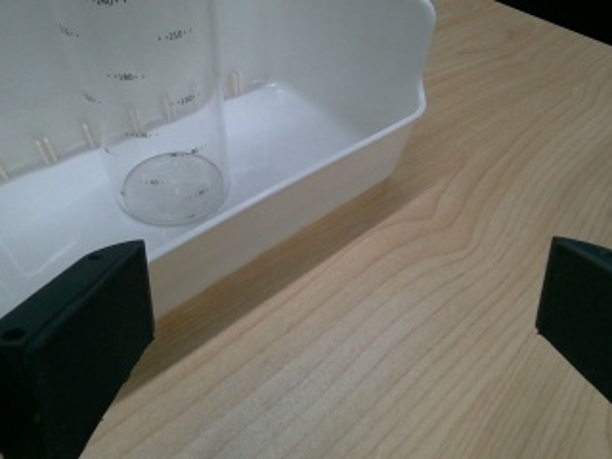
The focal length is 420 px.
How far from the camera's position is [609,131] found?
31.2 centimetres

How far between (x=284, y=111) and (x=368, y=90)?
0.062 metres

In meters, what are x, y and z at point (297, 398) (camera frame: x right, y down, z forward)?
(-0.003, 0.065, 0.158)

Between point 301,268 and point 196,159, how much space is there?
7.0 cm

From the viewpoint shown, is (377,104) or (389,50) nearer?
(389,50)

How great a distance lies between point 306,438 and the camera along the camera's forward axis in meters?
0.149

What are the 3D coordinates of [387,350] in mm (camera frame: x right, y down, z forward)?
(34, 51, 175)

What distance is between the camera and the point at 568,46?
0.415 metres

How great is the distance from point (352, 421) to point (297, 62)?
0.226m

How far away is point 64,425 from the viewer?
6.2 centimetres

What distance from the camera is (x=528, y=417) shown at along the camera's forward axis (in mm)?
161

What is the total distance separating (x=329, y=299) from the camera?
189 millimetres

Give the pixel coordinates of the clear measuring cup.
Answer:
[169, 125]

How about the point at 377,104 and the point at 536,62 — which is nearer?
the point at 377,104

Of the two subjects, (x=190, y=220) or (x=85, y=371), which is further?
(x=190, y=220)

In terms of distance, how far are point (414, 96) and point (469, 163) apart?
7.4 cm

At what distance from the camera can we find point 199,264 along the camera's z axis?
0.517 feet

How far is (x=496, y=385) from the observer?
16.9 centimetres
